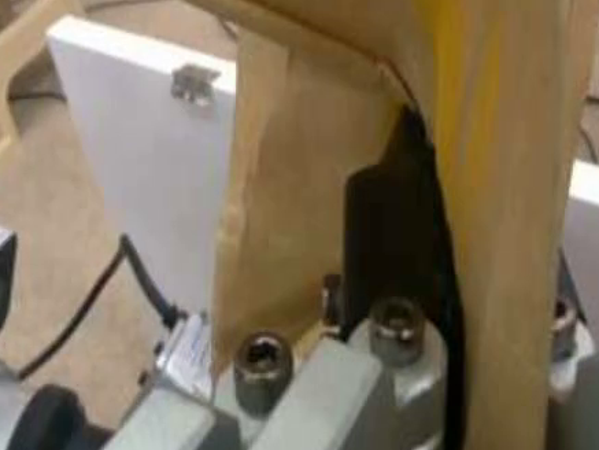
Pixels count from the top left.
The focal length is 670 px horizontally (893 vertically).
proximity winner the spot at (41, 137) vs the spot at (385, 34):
the spot at (385, 34)
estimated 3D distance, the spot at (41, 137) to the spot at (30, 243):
25.9cm
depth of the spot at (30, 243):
116.6cm
